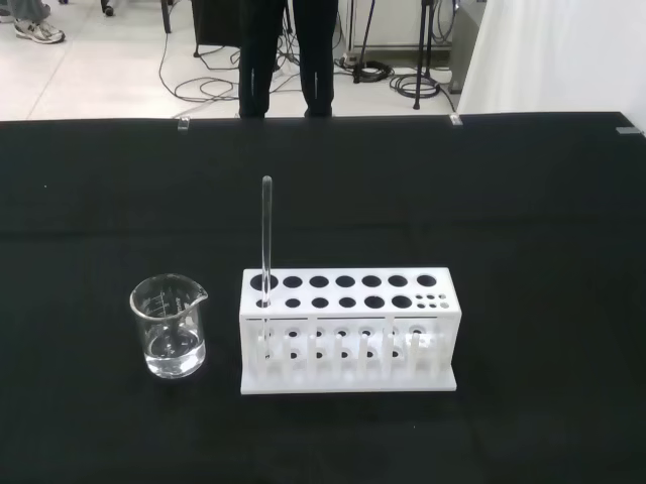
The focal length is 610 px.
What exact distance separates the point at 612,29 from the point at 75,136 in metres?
1.041

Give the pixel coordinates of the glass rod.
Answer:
(265,236)

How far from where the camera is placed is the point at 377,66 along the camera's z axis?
3.150 meters

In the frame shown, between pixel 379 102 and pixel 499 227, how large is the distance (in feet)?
6.766

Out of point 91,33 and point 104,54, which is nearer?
point 104,54

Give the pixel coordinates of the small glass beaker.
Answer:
[171,328]

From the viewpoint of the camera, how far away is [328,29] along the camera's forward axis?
2209mm

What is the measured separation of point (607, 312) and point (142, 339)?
550 mm

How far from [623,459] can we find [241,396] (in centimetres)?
38.4

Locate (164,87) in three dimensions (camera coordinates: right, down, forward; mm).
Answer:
(-770, -744, 2952)

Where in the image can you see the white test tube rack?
[348, 330]

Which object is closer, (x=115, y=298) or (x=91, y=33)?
(x=115, y=298)

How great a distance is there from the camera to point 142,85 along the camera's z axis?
9.691 ft

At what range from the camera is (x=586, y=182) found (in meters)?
0.997

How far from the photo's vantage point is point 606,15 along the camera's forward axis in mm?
1255

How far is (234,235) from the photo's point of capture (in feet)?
2.829

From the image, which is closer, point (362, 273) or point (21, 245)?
point (362, 273)

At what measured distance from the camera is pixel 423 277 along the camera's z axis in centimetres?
67.5

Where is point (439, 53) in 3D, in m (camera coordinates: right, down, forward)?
(0.578, -0.964, 3.151)

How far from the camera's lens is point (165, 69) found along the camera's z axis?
3106mm
